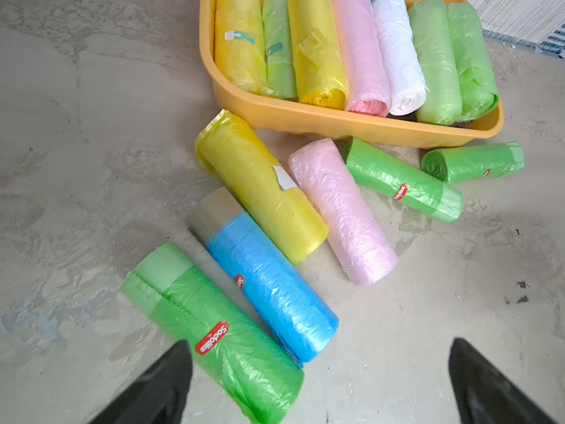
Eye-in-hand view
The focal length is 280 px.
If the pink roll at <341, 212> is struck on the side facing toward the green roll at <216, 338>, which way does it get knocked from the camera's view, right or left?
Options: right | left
right
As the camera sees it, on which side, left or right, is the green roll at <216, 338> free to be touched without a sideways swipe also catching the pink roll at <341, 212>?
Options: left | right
left
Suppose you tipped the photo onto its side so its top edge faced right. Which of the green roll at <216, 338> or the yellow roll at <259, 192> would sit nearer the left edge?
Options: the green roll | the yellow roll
the green roll
